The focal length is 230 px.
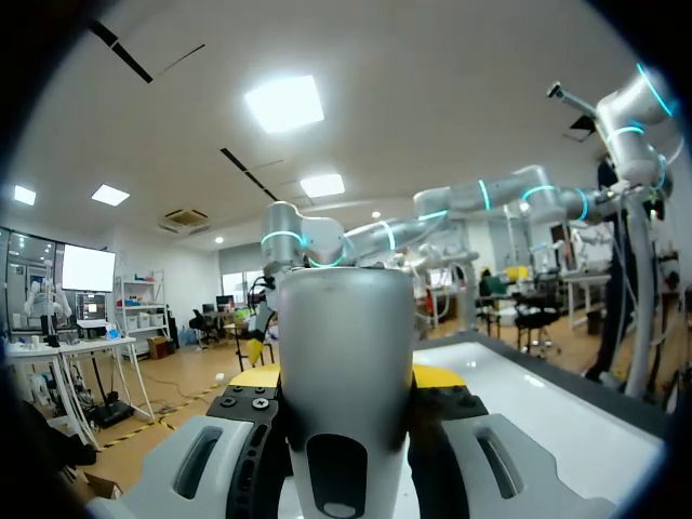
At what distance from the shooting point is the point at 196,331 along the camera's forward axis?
14.104 feet

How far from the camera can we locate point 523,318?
1859mm

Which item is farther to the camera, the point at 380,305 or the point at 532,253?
the point at 532,253

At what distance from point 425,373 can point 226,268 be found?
19.295ft

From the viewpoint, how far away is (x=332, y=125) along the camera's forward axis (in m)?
2.05

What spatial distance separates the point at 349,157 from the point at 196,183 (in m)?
2.13

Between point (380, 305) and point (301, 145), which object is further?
point (301, 145)

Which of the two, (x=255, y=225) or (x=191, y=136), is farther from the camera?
(x=255, y=225)

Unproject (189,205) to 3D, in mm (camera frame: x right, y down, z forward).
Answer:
(-2663, -1014, 2996)

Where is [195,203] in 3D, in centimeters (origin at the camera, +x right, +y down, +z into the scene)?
(-252.7, -103.1, 298.0)

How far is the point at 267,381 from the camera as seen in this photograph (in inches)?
3.16

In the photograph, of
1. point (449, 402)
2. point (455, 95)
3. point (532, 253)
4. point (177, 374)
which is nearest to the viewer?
point (449, 402)

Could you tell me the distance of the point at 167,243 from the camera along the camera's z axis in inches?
151.95

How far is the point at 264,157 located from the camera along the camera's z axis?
2.37m

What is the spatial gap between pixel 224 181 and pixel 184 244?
286.1 centimetres

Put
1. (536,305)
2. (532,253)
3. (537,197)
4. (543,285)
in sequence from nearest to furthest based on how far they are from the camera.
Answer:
(537,197) < (536,305) < (543,285) < (532,253)

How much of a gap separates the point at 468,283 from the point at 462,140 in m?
1.82

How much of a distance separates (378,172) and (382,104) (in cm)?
140.3

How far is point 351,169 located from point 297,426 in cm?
328.6

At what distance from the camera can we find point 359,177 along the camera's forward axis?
3.31 metres

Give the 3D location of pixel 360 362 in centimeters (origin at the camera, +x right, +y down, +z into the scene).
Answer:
(0.3, 3.1, 7.0)

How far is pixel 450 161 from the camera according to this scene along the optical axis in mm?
2904

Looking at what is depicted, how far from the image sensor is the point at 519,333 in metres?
1.76
